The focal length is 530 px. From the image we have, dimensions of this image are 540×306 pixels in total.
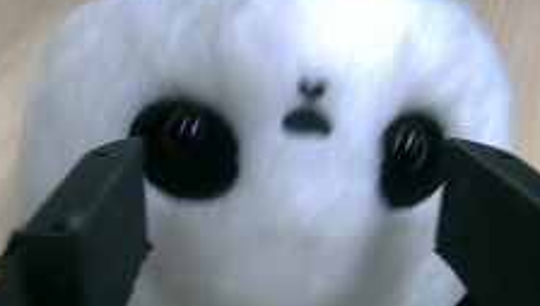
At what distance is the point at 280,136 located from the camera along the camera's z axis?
0.117 m

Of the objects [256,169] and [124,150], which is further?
[256,169]

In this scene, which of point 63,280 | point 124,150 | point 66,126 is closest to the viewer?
point 63,280

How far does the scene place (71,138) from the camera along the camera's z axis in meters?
0.112

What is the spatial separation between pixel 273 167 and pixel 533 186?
0.179 ft

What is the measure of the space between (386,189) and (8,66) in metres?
0.169

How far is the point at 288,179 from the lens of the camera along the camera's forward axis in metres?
0.119

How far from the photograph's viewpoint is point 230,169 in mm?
121

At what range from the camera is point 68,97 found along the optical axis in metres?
0.115

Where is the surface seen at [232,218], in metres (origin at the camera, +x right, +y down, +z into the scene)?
(-0.009, 0.015, 0.122)

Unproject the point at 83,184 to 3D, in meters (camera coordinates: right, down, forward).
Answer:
(-0.028, 0.005, 0.078)

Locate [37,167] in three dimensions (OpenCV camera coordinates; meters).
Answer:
(-0.055, 0.003, 0.121)

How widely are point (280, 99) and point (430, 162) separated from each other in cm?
4.0

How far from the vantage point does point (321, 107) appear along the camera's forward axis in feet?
0.384

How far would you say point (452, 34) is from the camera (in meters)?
0.126

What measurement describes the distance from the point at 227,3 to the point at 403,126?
0.163ft

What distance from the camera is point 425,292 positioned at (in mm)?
135

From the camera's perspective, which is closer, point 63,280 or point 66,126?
point 63,280

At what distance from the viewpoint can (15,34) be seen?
22.1cm

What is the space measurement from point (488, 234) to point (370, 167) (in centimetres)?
3.9

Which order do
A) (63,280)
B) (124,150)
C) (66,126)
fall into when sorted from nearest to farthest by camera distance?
1. (63,280)
2. (124,150)
3. (66,126)
